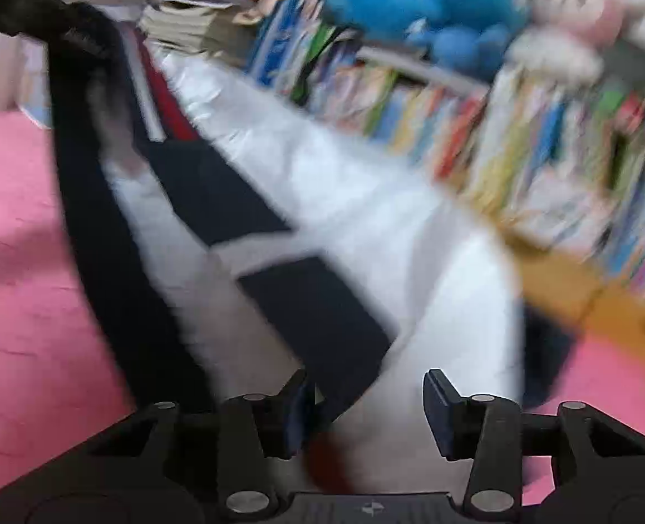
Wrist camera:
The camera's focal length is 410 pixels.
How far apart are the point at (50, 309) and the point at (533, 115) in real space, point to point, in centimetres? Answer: 60.4 cm
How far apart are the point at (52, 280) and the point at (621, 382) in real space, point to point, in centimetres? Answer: 56.0 cm
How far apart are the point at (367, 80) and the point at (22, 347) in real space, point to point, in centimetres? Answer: 54.8 cm
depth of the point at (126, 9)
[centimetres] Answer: 66.5 cm
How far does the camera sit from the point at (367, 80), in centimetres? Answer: 57.5 cm
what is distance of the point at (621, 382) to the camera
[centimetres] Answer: 37.8 cm
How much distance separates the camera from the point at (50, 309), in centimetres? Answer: 22.2 cm
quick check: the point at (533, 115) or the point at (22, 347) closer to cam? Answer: the point at (22, 347)
